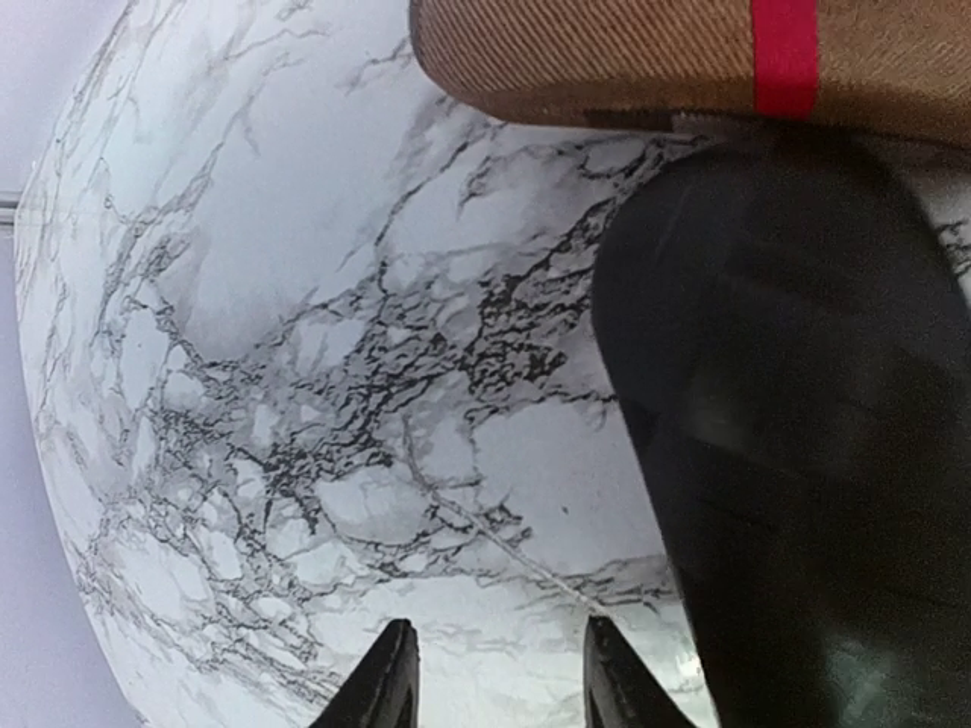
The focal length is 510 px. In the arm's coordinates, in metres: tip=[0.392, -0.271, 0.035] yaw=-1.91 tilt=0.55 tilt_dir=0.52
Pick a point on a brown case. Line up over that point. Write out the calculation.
Brown case: at (534, 61)
Where the gripper would land: (547, 584)
Error right in the picture ≈ 0.011 m, after correcting for the viewing angle (in raw pixels, the point is left of the landing spot)
Error up in the picture ≈ 0.106 m
Picture right, in the arm's axes = (cos(yaw), sin(yaw)) = (cos(-1.91), sin(-1.91)) = (-0.333, -0.943)
Picture up, in the arm's axes = (-sin(yaw), cos(yaw)) = (0.943, -0.333)
Move = error right × picture right + error up × picture up = 0.011 × (-0.333, -0.943) + 0.106 × (0.943, -0.333) = (0.096, -0.046) m
New position = tip + move = (0.392, -0.271) + (0.096, -0.046) = (0.488, -0.317) m
Distance to move = √(0.096² + (-0.046)²) = 0.106 m
Lined up before moving (within 0.02 m)? 0.106 ≥ 0.02, so no
